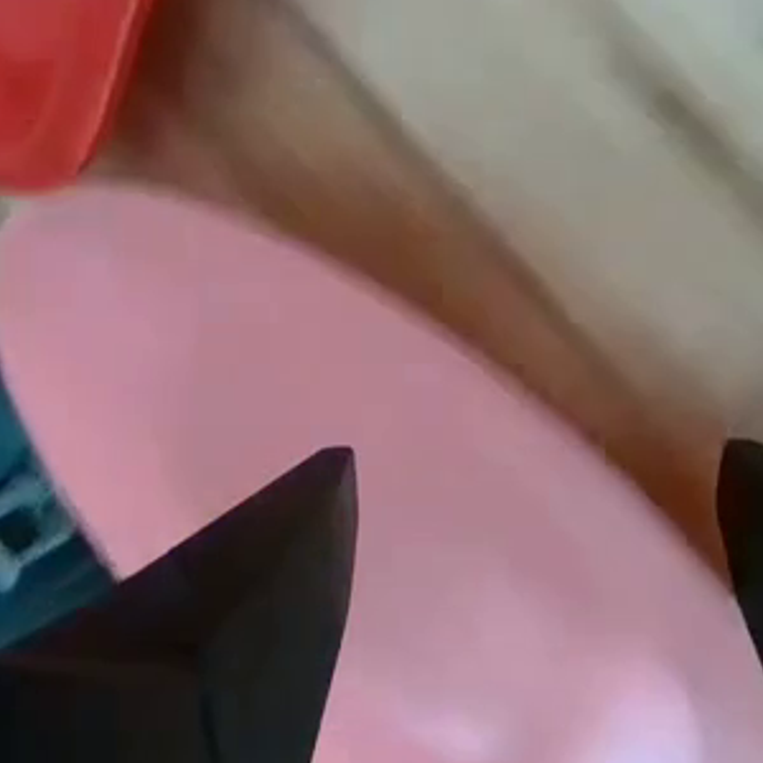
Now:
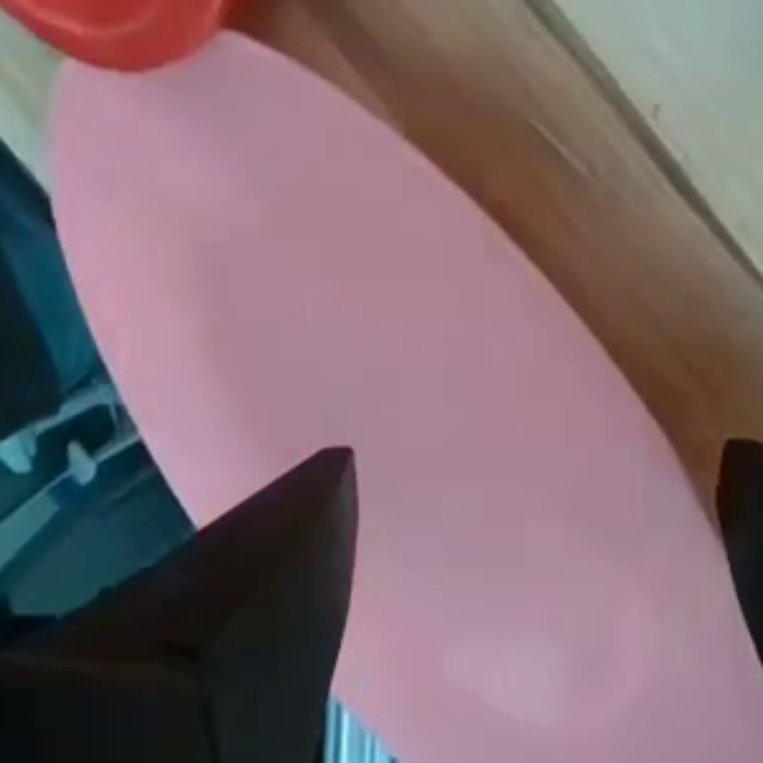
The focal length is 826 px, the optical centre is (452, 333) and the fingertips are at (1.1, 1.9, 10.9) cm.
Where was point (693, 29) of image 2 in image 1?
[531, 157]
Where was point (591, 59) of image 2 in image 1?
[449, 182]
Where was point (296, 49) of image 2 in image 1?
[185, 179]
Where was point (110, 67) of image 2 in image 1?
[5, 185]
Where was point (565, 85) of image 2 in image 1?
[430, 203]
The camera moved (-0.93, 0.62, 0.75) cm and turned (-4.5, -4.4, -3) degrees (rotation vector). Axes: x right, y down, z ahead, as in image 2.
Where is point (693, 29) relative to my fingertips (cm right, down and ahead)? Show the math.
In image 1: (531, 157)
Lens distortion: small
Without the rotation = (531, 157) rotated by (4.5, 4.4, 3) degrees = (609, 92)
Disparity in x = 609 - 693 = -84 px
Pixels from centre = 609 - 452 = 157 px
Depth = (focal length · move right - pixels from centre · move ahead) / disparity = (826 · (-0.93) - 157 · 0.75) / (-84) = (-768.18 - 117.75) / (-84) = -885.93 / (-84) = 10.5 cm
Right of the camera = (x - centre x) · depth / focal length = (693 - 452) · 10.5 / 826 = 3.1 cm
Down from the camera = (y - centre y) · depth / focal length = (29 - 333) · 10.5 / 826 = -3.9 cm
Offset = (right, down, depth) - fingertips = (3.1, -3.9, 10.5) - (1.1, 1.9, 10.9) = (2.0, -5.8, -0.4) cm
Between the fingers? no
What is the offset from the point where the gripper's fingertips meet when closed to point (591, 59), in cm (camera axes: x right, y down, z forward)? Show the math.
In image 1: (449, 182)
Lens distortion: small
Without the rotation = (449, 182) rotated by (4.5, 4.4, 3) degrees = (523, 115)
Disparity in x = 523 - 591 = -68 px
Pixels from centre = 523 - 452 = 71 px
Depth = (focal length · move right - pixels from centre · move ahead) / disparity = (826 · (-0.93) - 71 · 0.75) / (-68) = (-768.18 - 53.25) / (-68) = -821.43 / (-68) = 12.1 cm
Right of the camera = (x - centre x) · depth / focal length = (591 - 452) · 12.1 / 826 = 2.0 cm
Down from the camera = (y - centre y) · depth / focal length = (59 - 333) · 12.1 / 826 = -4.0 cm
Offset = (right, down, depth) - fingertips = (2.0, -4.0, 12.1) - (1.1, 1.9, 10.9) = (0.9, -5.9, 1.2) cm
Between the fingers? no
